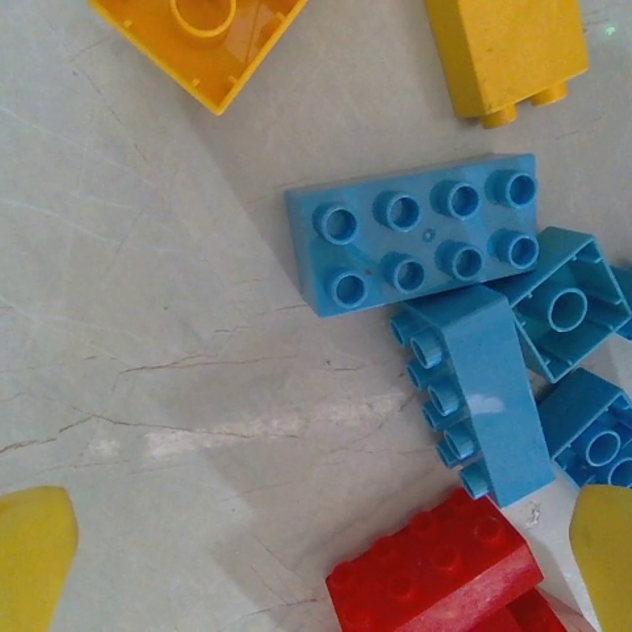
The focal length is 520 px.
<question>How far is the blue eight-stud brick seen at (419,252) from me, looking through this camera?</question>
<answer>about 133 millimeters</answer>
<question>How far is the red brick seen at (439,573) from me, looking through this camera?</question>
<answer>about 160 millimeters</answer>
<question>how wide would u say the blue eight-stud brick seen at (419,252) is</question>
<answer>about 32 millimeters</answer>
<question>Please estimate the real-world length of the blue eight-stud brick seen at (419,252), taking its longest visible dimension.</question>
<answer>about 65 millimeters</answer>
